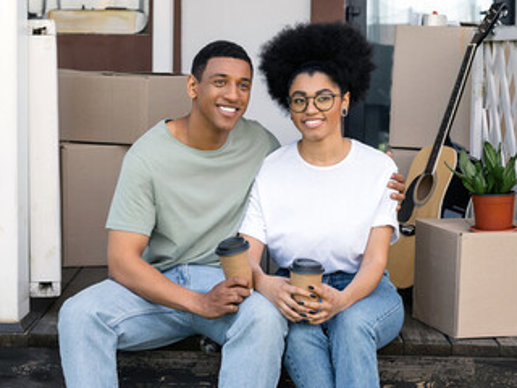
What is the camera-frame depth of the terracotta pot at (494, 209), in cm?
259.4
